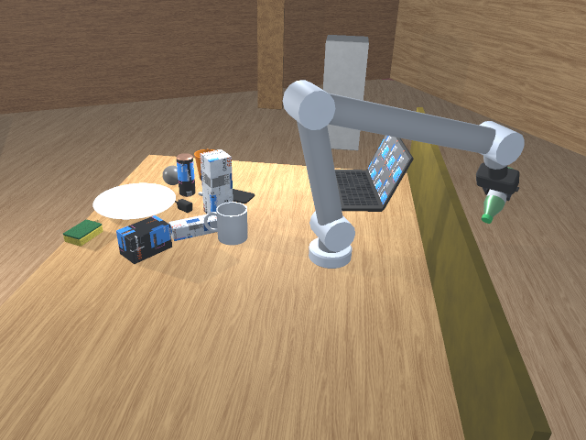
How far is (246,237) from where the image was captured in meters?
1.401

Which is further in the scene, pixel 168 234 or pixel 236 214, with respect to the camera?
pixel 236 214

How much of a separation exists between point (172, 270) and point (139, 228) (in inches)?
5.75

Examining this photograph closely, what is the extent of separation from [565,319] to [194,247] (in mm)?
1626

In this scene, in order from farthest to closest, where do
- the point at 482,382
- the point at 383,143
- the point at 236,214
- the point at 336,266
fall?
the point at 383,143 > the point at 236,214 > the point at 336,266 > the point at 482,382

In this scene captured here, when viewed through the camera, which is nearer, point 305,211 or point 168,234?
point 168,234

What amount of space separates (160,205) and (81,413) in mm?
777

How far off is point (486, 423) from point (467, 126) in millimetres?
712

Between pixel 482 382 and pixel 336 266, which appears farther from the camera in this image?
pixel 336 266

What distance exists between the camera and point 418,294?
1.207 meters

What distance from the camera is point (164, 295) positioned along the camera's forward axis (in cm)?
117.5

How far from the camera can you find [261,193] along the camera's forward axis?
1.660 m

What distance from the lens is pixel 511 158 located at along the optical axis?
124.8cm

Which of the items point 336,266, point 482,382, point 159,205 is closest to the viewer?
point 482,382

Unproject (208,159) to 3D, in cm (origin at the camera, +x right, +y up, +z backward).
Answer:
(-24.1, 17.3, -141.2)

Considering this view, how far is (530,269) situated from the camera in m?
2.407

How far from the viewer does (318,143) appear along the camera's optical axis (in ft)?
3.677

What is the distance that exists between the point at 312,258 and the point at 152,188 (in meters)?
0.646

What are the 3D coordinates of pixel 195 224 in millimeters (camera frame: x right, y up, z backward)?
(-274, -12, -1394)

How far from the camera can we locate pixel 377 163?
1.740m

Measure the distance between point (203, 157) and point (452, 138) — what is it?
0.683 meters

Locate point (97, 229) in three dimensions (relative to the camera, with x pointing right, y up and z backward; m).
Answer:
(-0.548, -0.027, -1.392)

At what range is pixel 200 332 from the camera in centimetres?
106.9
